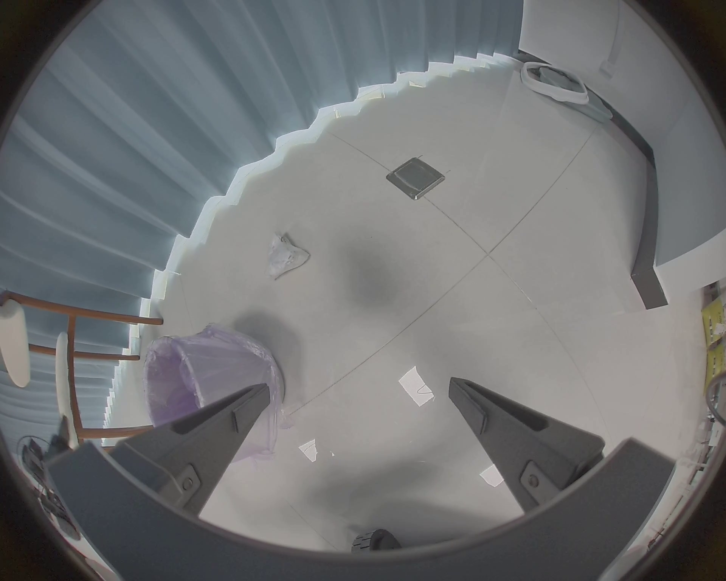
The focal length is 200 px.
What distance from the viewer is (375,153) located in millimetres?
521

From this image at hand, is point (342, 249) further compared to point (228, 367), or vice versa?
point (342, 249)

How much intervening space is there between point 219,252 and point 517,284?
868 millimetres

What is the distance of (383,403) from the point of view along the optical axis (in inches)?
14.65

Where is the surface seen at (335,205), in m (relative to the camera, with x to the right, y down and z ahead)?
(-0.072, -0.230, 0.502)

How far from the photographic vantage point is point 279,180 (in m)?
0.582

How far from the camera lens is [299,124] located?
0.557 metres

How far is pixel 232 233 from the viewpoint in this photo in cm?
57.5

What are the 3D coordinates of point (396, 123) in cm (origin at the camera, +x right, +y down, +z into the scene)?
(11.6, -57.4, 53.9)

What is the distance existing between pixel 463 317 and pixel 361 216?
0.336 m

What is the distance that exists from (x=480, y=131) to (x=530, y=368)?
0.706m

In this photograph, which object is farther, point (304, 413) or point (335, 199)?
point (335, 199)

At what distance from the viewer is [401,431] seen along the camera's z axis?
1.150 feet

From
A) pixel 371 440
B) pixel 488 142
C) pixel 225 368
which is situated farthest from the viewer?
pixel 488 142

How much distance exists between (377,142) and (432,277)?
1.550 feet

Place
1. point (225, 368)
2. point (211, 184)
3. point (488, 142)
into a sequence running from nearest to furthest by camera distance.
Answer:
point (225, 368) → point (488, 142) → point (211, 184)

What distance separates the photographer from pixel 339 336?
42.3 cm

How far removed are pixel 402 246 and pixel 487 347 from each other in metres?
0.286

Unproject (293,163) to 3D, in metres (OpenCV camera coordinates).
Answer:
(-0.242, -0.445, 0.588)

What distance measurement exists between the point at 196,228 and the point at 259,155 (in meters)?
0.387

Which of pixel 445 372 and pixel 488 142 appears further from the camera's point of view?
pixel 488 142

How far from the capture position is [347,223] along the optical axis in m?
0.482

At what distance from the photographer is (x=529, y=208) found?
0.388m
